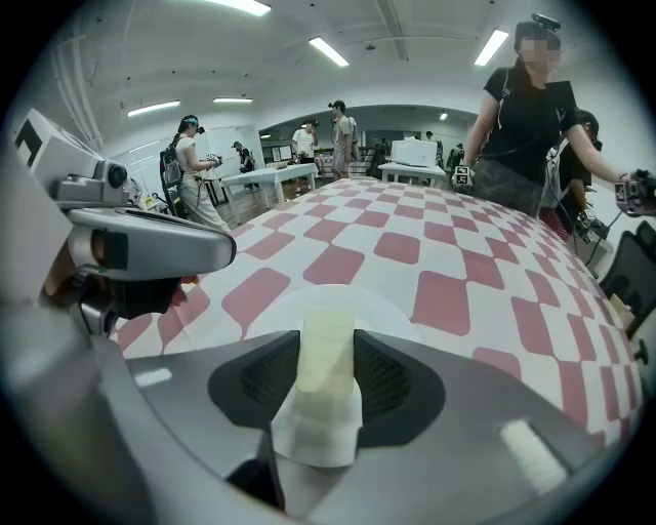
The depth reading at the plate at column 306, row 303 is 0.155 m.
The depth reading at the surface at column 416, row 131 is 3.490 m.
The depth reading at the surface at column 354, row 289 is 0.161 m.
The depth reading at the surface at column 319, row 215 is 0.360 m.
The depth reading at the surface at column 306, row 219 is 0.347 m.
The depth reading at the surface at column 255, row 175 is 1.586 m.
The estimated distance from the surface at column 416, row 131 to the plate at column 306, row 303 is 5.766 m.
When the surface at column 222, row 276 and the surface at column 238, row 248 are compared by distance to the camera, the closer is the surface at column 222, row 276.
